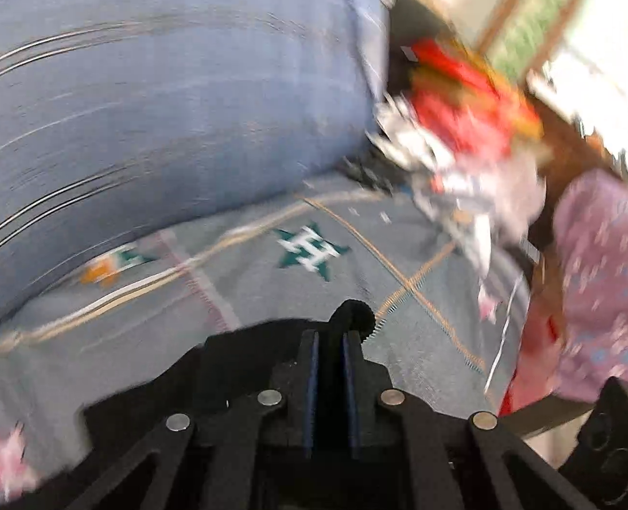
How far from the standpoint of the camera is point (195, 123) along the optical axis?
30.9cm

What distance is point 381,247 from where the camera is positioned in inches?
17.54

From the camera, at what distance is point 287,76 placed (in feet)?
1.220

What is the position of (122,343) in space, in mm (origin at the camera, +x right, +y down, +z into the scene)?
(-190, 86, 242)

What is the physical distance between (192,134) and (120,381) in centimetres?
27.7

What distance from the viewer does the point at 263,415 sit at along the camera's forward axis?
6.8 centimetres

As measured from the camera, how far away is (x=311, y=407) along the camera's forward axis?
0.072 meters

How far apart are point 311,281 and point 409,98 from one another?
1.749ft

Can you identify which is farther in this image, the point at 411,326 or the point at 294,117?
the point at 294,117

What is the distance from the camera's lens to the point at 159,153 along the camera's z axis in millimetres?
293

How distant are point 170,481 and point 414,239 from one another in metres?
0.492

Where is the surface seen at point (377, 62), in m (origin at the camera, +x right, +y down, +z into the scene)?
(0.117, -0.372, 0.480)

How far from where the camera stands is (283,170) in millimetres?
466

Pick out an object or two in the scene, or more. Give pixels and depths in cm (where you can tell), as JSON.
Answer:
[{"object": "red clutter", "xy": [469, 110], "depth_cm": 51.3}, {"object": "blue cushion", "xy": [163, 105], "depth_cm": 26.6}, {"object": "window", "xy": [624, 56]}]

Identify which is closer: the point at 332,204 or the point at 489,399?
the point at 489,399

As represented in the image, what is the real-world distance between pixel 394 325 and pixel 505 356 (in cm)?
25.4

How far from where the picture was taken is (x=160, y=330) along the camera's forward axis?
26.4 centimetres

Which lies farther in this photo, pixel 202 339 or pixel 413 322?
pixel 413 322
